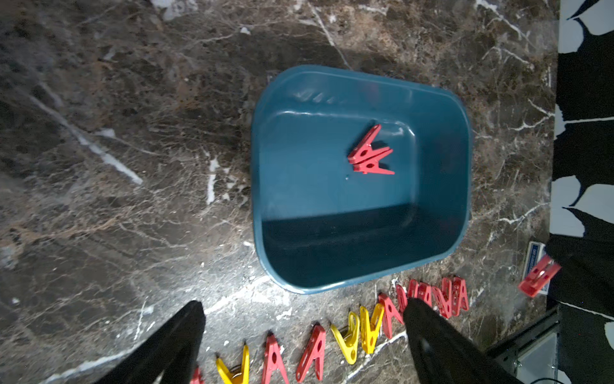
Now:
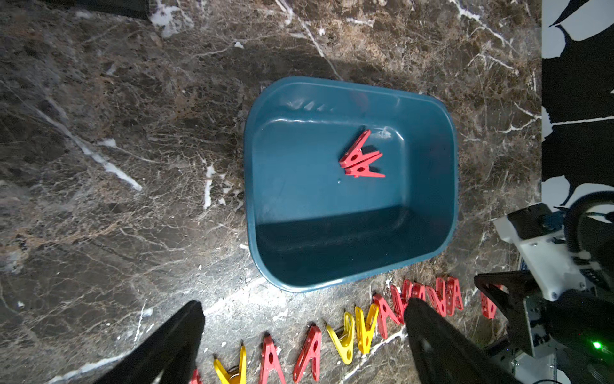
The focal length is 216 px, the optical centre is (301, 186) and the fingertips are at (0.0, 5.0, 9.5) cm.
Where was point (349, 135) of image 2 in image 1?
[358, 129]
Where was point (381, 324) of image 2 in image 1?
[386, 324]
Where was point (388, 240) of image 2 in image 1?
[396, 239]
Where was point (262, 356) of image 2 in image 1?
[265, 356]
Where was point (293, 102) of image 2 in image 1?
[301, 93]
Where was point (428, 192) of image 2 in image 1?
[438, 190]
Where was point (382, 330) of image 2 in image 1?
[387, 329]
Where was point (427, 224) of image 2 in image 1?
[436, 224]
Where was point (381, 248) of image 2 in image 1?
[389, 248]
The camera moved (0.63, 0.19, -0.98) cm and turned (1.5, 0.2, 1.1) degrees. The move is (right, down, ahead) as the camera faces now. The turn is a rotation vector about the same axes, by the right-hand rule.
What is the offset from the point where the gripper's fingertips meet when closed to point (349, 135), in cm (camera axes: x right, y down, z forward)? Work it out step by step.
Same point in image 1: (358, 129)
Lens distortion: small
With the camera's turn undone = (358, 129) rotated by (-1.5, -0.2, -1.1) degrees = (356, 134)
Shift in x = 356 − 349 = 7 px, too small to triangulate
Estimated depth ≈ 26.6 cm
Right of the camera ≈ 5.9 cm
Down from the camera ≈ -5.9 cm
Offset = (right, down, depth) − fingertips = (5.9, -5.9, 26.6) − (0.0, 5.0, 9.5) = (5.9, -10.9, 17.1) cm
Between the fingers? no
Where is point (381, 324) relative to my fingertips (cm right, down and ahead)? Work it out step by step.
Same point in image 1: (386, 324)
Lens distortion: small
With the camera's turn undone = (386, 324) rotated by (-1.5, -0.2, -1.1) degrees = (389, 330)
Shift in x = 389 − 381 = 8 px, too small to triangulate
Estimated depth ≈ 28.9 cm
Right of the camera ≈ 10.8 cm
Down from the camera ≈ 17.3 cm
Offset = (right, down, depth) − fingertips = (10.8, 17.3, 28.9) − (0.0, 5.0, 9.5) = (10.8, 12.3, 19.4) cm
Between the fingers? no
